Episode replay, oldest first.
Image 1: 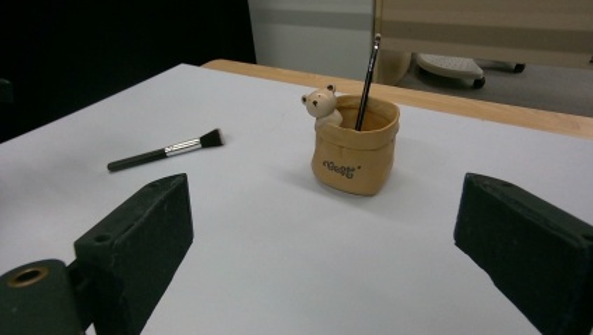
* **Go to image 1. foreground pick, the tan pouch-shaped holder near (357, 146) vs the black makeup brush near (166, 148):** tan pouch-shaped holder
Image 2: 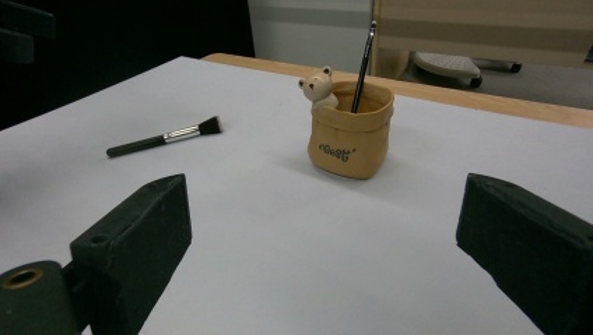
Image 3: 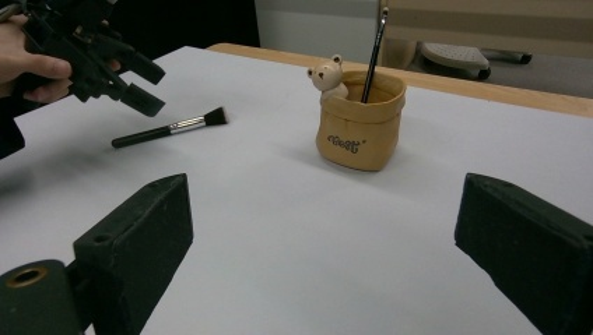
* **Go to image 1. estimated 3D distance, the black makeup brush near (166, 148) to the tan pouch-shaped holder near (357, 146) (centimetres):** 25.1
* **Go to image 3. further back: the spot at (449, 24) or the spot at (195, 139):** spot at (449, 24)
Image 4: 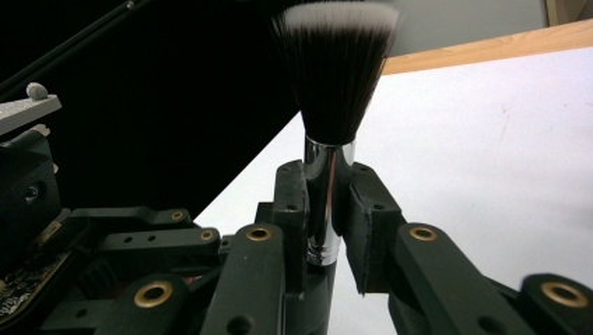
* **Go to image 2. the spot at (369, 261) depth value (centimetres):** 23.4
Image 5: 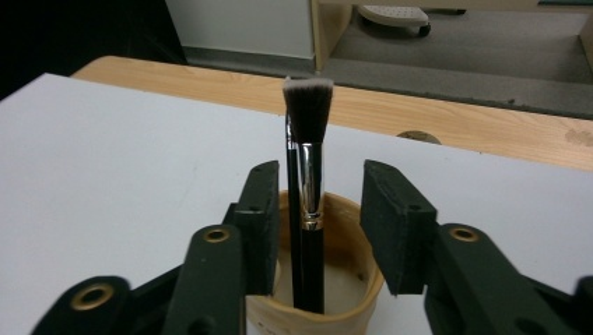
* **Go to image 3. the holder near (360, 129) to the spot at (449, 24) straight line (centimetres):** 130.4
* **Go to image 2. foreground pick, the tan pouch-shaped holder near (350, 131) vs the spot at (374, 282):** spot at (374, 282)
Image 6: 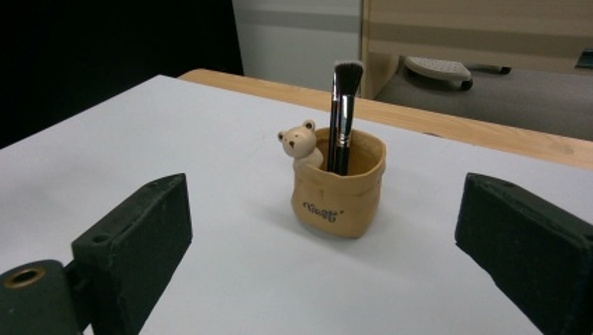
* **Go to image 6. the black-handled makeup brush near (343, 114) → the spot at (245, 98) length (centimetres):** 29.3
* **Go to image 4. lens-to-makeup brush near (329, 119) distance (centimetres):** 7.6
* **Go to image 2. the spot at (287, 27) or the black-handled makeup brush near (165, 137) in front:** black-handled makeup brush near (165, 137)
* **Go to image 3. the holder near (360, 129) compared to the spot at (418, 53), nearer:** holder near (360, 129)
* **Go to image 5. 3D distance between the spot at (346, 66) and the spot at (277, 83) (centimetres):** 120.1
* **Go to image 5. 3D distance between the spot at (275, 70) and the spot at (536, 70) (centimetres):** 117.4
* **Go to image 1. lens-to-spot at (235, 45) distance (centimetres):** 161.2
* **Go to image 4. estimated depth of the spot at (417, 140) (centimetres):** 34.1
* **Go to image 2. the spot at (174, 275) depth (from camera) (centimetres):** 23.9
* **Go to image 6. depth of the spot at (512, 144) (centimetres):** 38.8
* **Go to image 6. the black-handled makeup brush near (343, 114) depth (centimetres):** 26.4
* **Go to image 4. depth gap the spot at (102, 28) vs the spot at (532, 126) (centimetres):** 71.7
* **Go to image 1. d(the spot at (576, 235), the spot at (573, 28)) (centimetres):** 144.6
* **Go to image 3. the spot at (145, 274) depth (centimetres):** 6.9
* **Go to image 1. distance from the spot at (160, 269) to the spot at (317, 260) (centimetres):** 18.9
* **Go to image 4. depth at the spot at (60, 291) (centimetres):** 10.5
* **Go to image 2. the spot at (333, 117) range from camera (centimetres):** 27.3
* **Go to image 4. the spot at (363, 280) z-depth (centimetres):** 8.1
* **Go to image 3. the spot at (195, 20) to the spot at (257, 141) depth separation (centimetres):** 110.0
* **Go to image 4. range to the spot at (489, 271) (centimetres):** 20.5
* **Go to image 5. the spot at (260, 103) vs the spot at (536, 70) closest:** spot at (260, 103)
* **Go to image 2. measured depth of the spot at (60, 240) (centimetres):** 27.9
